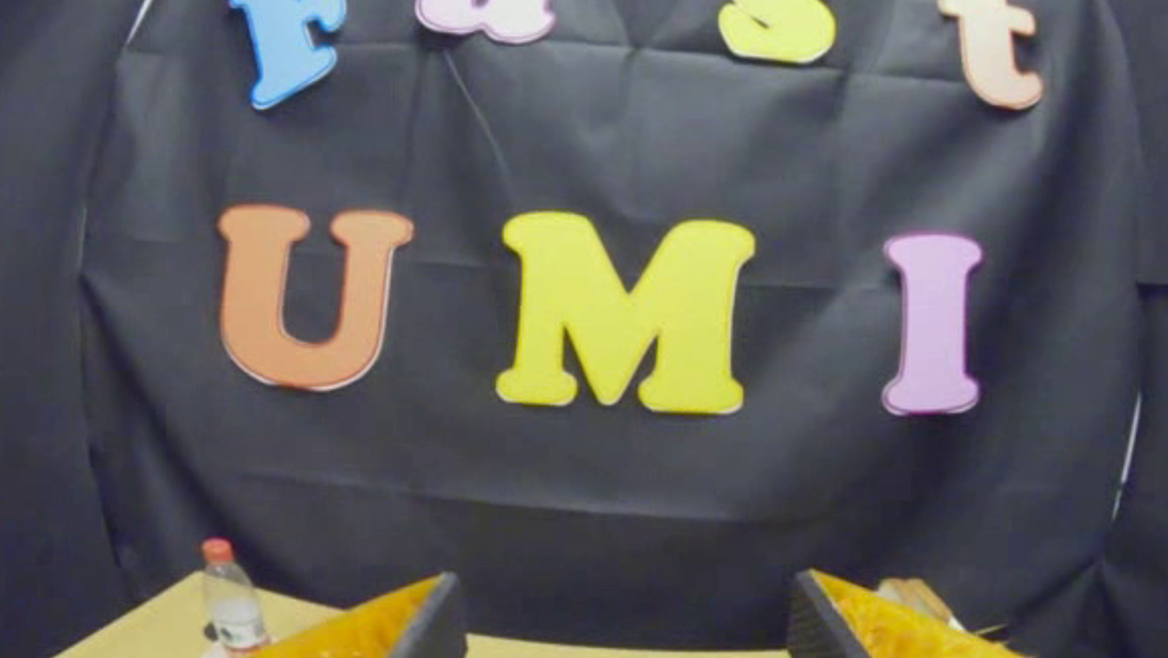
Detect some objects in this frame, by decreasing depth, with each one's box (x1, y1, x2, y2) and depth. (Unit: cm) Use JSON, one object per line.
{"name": "yellow letter", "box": [496, 213, 755, 415], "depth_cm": 92.2}
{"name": "orange letter", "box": [219, 204, 413, 391], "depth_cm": 90.8}
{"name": "pink letter", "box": [883, 233, 982, 415], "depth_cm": 88.9}

